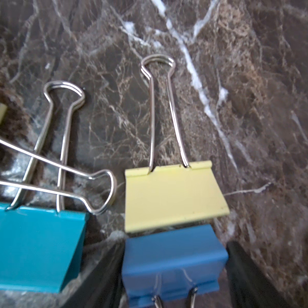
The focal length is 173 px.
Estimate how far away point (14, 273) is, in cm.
7.2
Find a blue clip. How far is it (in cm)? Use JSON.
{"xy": [172, 261], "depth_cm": 7.9}
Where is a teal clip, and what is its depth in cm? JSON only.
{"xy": [9, 245], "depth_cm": 7.8}
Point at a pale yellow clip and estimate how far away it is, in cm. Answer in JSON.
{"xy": [172, 197], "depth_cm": 9.1}
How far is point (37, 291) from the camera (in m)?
0.07
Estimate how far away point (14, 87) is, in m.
0.10
